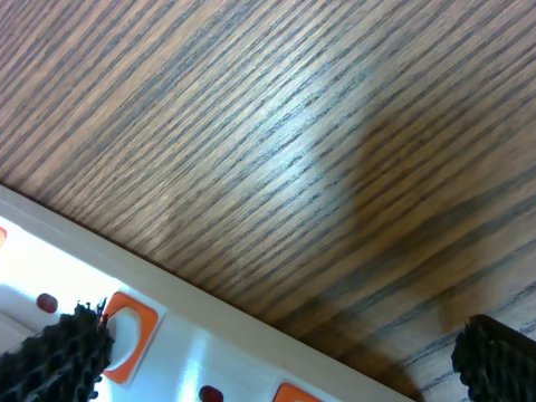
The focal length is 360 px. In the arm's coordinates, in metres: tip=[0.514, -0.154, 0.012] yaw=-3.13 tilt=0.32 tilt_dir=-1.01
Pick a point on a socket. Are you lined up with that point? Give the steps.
Socket: pixel (195, 336)
Spot straight below the gripper: (300, 303)
Offset right in the picture: about -0.026 m
Offset up in the picture: about -0.004 m
Picture right, in the arm's axes = (cos(yaw), sin(yaw)) = (cos(-3.13), sin(-3.13)) = (-1.000, -0.012)
Picture up, in the arm's axes = (-sin(yaw), cos(yaw)) = (0.012, -1.000)
Move = offset right * picture right + offset up * picture up = -0.026 * (-1.000, -0.012) + (-0.004) * (0.012, -1.000) = (0.026, 0.004) m
New position = tip + move = (0.514, -0.154) + (0.026, 0.004) = (0.540, -0.150) m
Length of the move = sqrt(0.026^2 + 0.004^2) = 0.026 m
Lined up (within 0.02 m)? 0.026 >= 0.02, so no
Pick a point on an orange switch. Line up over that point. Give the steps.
Orange switch: pixel (128, 328)
Spot straight below the gripper: (300, 303)
Offset right in the picture: about -0.045 m
Offset up in the picture: about -0.002 m
Picture right, in the arm's axes = (cos(yaw), sin(yaw)) = (cos(-3.13), sin(-3.13)) = (-1.000, -0.012)
Picture up, in the arm's axes = (-sin(yaw), cos(yaw)) = (0.012, -1.000)
Move = offset right * picture right + offset up * picture up = -0.045 * (-1.000, -0.012) + (-0.002) * (0.012, -1.000) = (0.045, 0.003) m
New position = tip + move = (0.514, -0.154) + (0.045, 0.003) = (0.559, -0.151) m
Length of the move = sqrt(0.045^2 + 0.003^2) = 0.045 m
Lined up before the move (within 0.02 m)? 0.045 >= 0.02, so no
